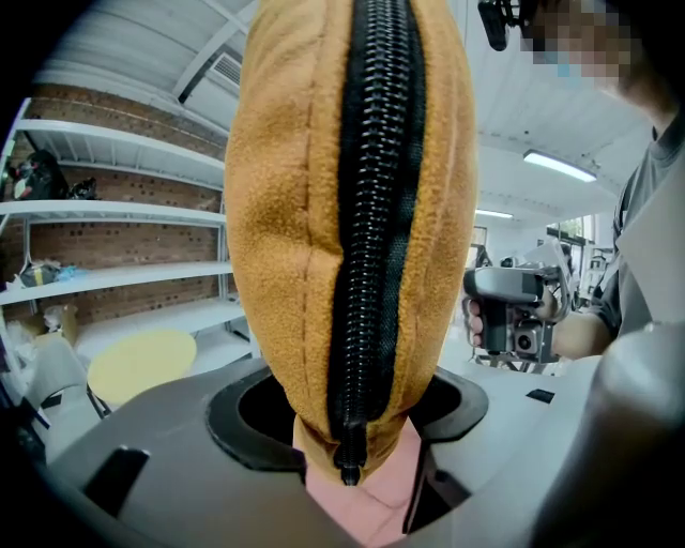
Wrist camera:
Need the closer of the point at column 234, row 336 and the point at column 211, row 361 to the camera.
the point at column 211, row 361
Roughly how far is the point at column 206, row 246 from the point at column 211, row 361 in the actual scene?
approx. 1.19 m
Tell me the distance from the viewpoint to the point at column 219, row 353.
approx. 1.25 m
